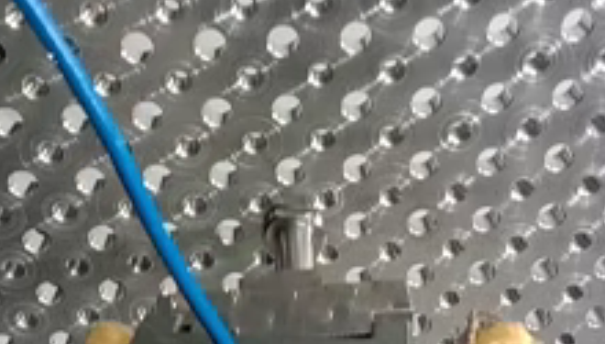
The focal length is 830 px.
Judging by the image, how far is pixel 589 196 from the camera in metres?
0.252

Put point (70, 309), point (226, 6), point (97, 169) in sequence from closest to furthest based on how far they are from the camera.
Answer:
point (226, 6) → point (97, 169) → point (70, 309)

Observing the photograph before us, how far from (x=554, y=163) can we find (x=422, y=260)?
4.9 centimetres

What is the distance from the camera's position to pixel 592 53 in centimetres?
23.2

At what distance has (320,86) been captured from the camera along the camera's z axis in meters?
0.234

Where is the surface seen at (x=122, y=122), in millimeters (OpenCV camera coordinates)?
(-51, -14, 238)

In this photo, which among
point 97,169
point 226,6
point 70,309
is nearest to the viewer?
point 226,6

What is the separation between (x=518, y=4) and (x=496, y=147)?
0.137 ft

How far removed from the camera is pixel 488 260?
26.2cm

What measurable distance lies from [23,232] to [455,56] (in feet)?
0.456

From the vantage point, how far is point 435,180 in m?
0.249

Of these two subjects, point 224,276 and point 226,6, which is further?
point 224,276

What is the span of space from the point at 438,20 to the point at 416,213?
60 mm

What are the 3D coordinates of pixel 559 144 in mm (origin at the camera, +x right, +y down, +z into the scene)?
(75, -8, 244)

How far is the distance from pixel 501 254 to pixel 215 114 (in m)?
0.100

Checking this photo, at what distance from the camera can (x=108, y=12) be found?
224 millimetres

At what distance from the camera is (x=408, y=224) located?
0.256 m

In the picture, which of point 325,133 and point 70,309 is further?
point 70,309

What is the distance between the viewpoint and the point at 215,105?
0.236 metres

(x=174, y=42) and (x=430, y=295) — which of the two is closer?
(x=174, y=42)

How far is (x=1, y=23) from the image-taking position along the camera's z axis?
224 millimetres

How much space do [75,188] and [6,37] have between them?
0.156ft

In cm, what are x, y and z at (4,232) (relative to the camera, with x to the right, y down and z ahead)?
(-9.2, 1.9, 25.3)
